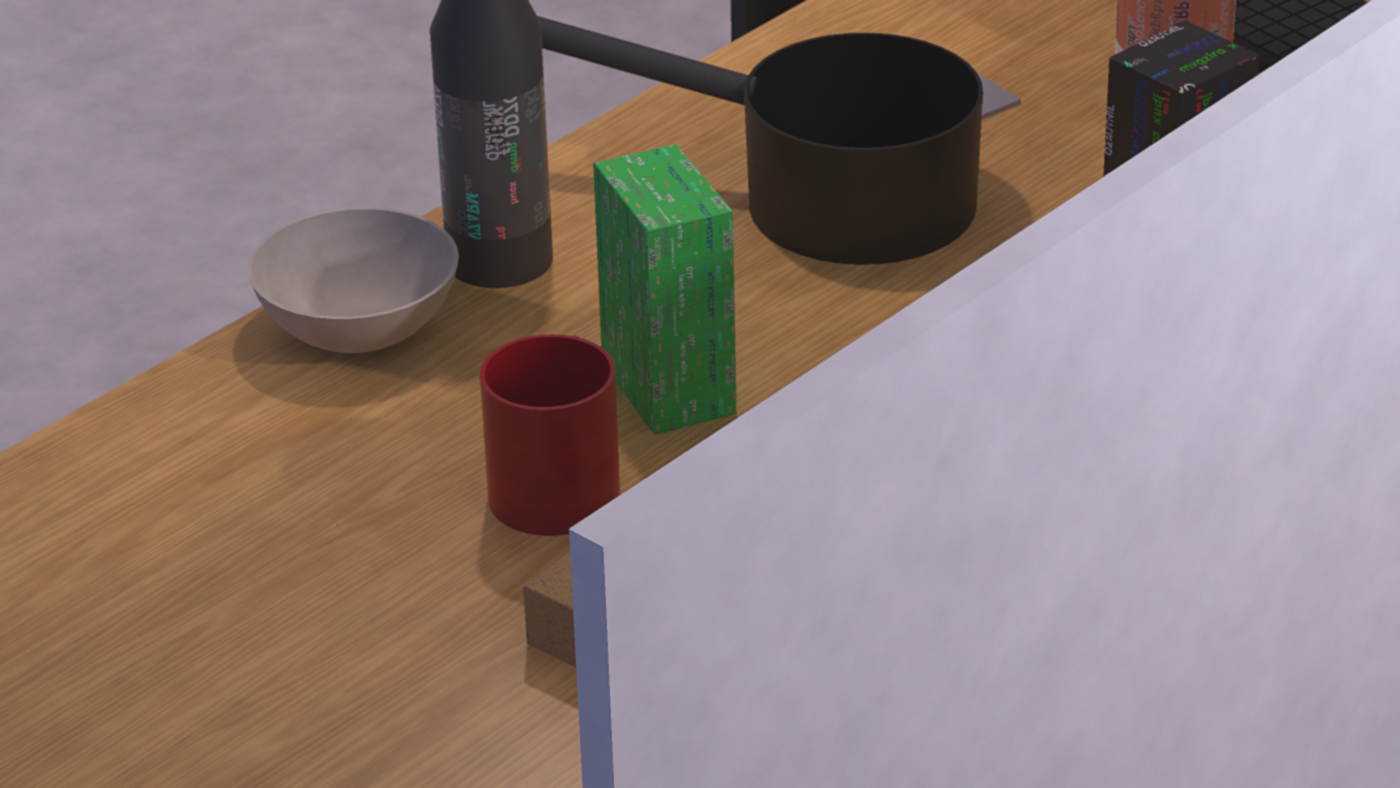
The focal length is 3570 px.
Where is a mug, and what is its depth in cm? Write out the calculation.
Location: (549, 432)
Opposite edges: (546, 334), (554, 535)
Size in pixels = √((554 - 546)² + (535 - 334)²) = 201 px
Real size ≈ 12.9 cm
Depth = focal length · real size / size in pixels = 3570 · 12.9 / 201 = 229.1 cm
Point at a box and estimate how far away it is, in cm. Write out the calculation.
Location: (666, 287)
Opposite edges: (661, 147), (673, 429)
Size in pixels = √((673 - 661)² + (429 - 147)²) = 282 px
Real size ≈ 18.6 cm
Depth = focal length · real size / size in pixels = 3570 · 18.6 / 282 = 235.5 cm
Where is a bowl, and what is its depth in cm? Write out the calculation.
Location: (354, 276)
Opposite edges: (250, 280), (453, 280)
Size in pixels = 453 - 250 = 203 px
Real size ≈ 13.9 cm
Depth = focal length · real size / size in pixels = 3570 · 13.9 / 203 = 244.4 cm
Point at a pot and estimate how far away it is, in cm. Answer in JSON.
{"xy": [839, 111], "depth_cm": 263.3}
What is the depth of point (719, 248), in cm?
229.0
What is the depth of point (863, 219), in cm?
249.6
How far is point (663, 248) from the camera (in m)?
2.273
